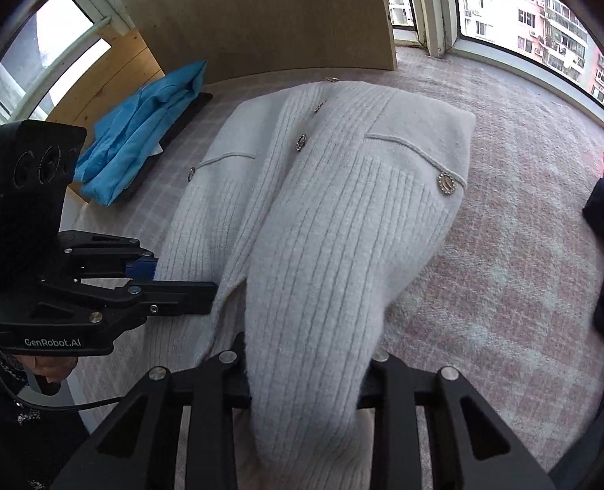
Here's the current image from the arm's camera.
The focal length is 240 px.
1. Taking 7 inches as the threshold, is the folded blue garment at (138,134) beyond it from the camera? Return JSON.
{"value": true}
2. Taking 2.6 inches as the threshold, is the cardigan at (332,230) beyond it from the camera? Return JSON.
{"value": true}
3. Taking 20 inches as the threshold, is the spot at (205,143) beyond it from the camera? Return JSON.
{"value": false}
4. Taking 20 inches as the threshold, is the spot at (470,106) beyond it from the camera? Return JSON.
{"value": false}
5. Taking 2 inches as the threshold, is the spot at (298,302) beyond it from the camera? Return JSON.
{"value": true}
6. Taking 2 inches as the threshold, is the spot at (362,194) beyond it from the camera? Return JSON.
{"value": true}
